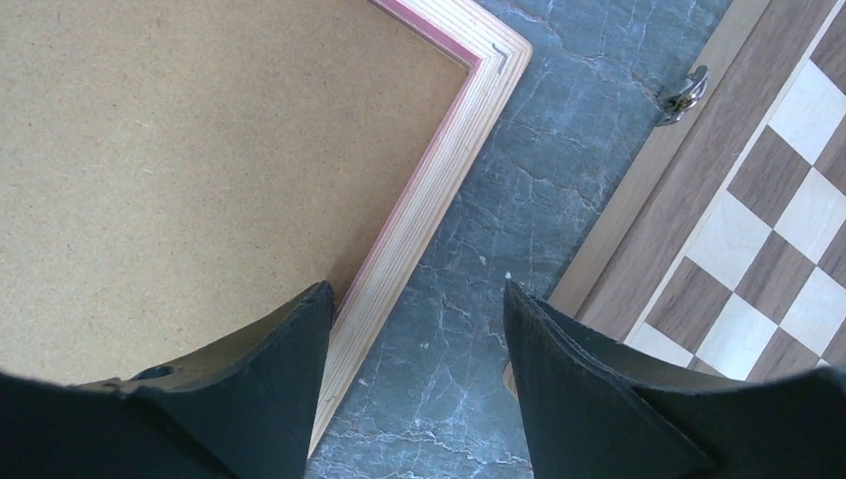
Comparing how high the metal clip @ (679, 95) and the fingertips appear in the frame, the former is higher.
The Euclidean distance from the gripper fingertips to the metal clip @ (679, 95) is 13.3 centimeters.
